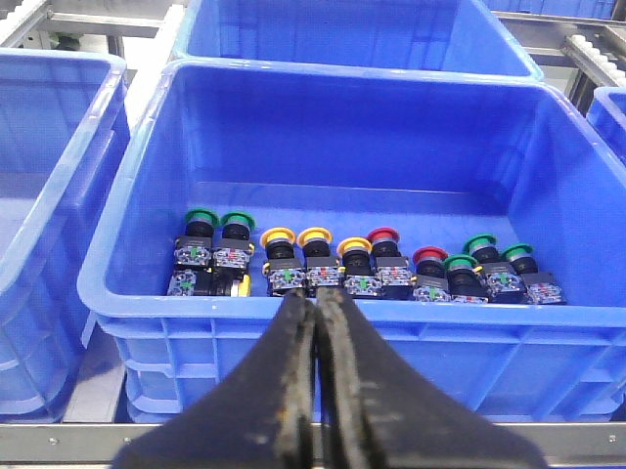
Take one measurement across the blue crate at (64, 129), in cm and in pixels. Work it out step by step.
Physical span ≈ 33.8 cm
Opposite edges: (64, 54), (64, 406)
Span in the image = 406 − 54 = 352 px
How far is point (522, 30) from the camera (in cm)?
117.1
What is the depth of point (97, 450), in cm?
37.5
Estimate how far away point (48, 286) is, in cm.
34.4
